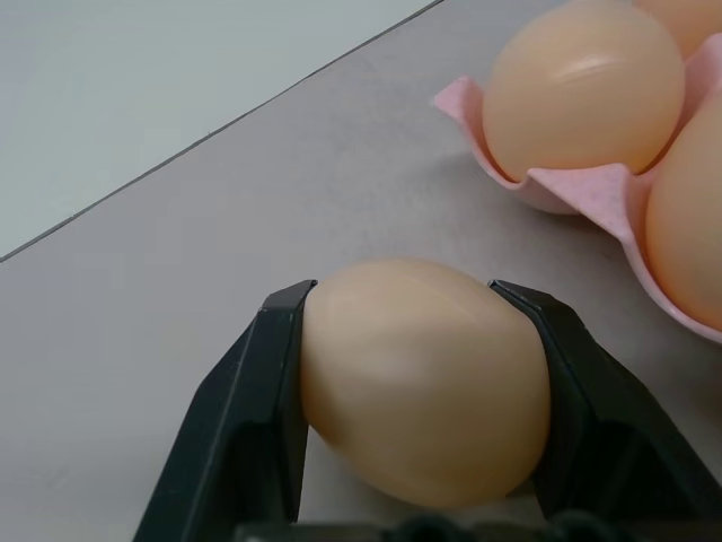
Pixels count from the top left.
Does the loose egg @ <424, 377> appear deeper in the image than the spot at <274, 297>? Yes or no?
no

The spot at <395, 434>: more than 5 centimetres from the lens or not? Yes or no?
yes

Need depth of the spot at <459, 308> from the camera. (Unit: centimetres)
7.1

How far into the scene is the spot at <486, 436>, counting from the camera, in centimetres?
6.5

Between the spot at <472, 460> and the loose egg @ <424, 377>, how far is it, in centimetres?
1.5

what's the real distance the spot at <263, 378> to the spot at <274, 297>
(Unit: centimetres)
2.4

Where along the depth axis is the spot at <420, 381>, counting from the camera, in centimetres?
6.5

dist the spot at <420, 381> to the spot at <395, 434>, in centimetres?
0.9

